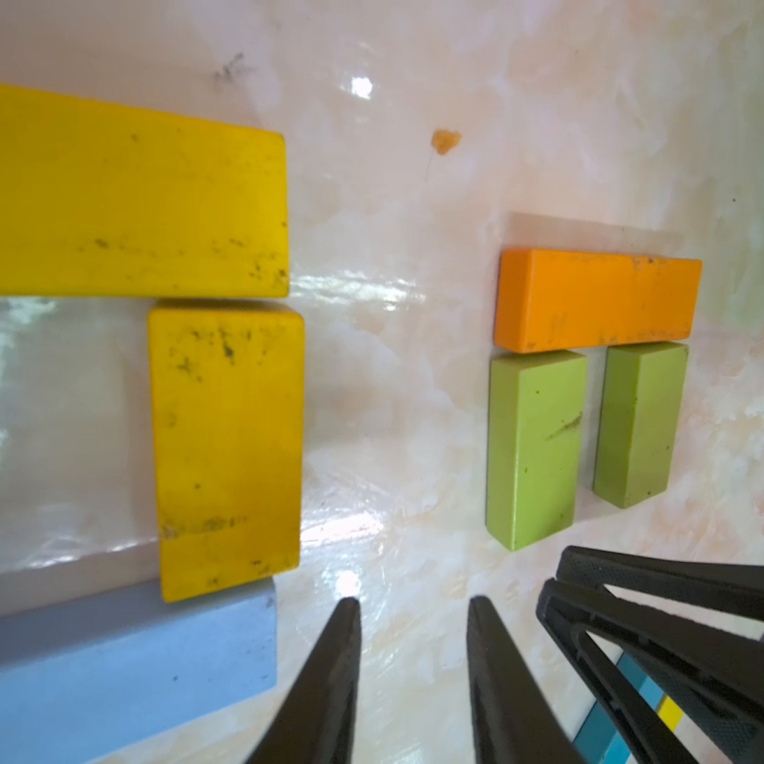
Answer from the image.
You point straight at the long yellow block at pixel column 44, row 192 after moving 5.9 cm left and 8.2 cm up.
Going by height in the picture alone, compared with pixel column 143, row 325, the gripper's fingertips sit lower.
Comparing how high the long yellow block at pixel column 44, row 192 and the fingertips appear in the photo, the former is higher.
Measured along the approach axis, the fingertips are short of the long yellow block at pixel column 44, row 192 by 1.0 cm.
